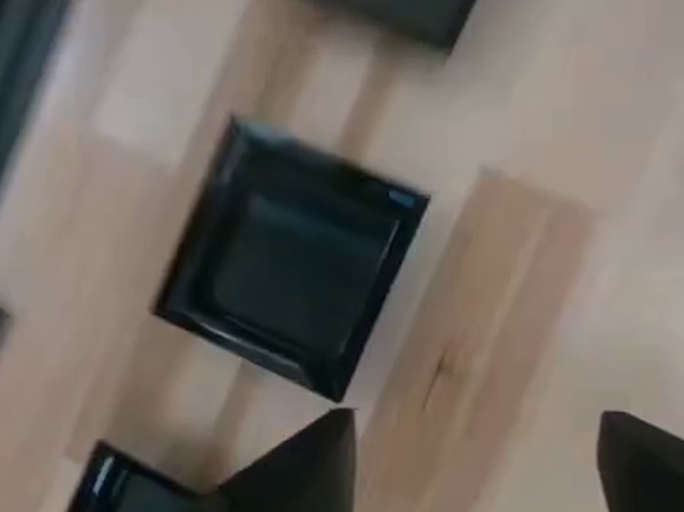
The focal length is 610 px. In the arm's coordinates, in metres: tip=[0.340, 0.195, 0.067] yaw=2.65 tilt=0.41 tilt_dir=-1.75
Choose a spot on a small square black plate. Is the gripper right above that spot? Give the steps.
Small square black plate: at (299, 235)
Spot straight below the gripper: (489, 399)
Error right in the picture: about -0.056 m
Error up in the picture: about 0.048 m
Picture right, in the arm's axes = (cos(yaw), sin(yaw)) = (cos(2.65), sin(2.65)) = (-0.882, 0.472)
Picture up, in the arm's axes = (-sin(yaw), cos(yaw)) = (-0.472, -0.882)
Move = error right * picture right + error up * picture up = -0.056 * (-0.882, 0.472) + 0.048 * (-0.472, -0.882) = (0.027, -0.069) m
Goal = tip + move = (0.340, 0.195) + (0.027, -0.069) = (0.367, 0.126) m
Distance to move = sqrt(0.027^2 + (-0.069)^2) = 0.074 m
Lined up (within 0.02 m)? 0.074 >= 0.02, so no
